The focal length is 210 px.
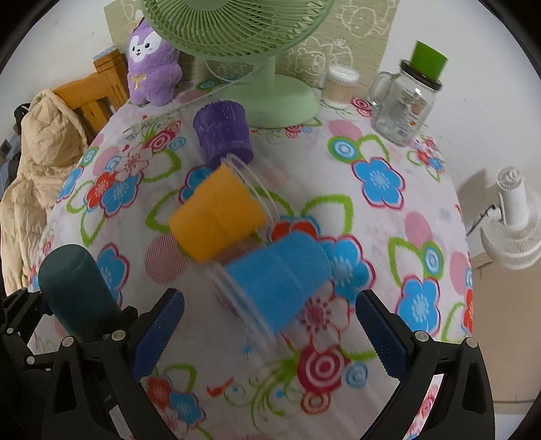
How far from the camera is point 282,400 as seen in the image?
0.487ft

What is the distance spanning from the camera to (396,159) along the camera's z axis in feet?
0.897

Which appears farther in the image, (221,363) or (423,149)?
(423,149)

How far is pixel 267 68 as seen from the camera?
24.7 centimetres

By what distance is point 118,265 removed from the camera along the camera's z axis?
19.6cm

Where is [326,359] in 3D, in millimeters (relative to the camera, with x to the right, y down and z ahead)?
(55, 122, 166)

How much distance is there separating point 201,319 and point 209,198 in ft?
0.373

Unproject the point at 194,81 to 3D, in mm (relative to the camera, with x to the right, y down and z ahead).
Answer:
(-169, -343, 363)

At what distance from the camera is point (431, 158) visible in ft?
0.942

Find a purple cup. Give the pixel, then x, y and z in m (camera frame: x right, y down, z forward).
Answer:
(221, 130), at (-0.052, -0.111, 0.206)

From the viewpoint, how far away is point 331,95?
0.994 ft

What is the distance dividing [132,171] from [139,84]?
0.206m

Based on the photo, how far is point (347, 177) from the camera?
0.251m

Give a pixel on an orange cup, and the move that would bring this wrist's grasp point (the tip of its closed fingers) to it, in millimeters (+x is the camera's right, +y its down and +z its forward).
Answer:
(216, 217), offset (-42, -48, 32)

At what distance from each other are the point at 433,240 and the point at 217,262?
27.6cm

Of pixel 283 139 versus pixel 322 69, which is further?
pixel 322 69

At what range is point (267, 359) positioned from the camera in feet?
0.545

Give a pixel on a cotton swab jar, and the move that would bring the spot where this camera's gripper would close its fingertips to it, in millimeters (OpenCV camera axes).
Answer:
(340, 85), offset (120, -284, 145)

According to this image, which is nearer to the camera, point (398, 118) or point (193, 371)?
point (193, 371)

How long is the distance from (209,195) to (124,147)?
0.260m

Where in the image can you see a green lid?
[429, 60]

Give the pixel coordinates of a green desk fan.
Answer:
(271,91)

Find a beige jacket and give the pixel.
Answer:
[34,169]
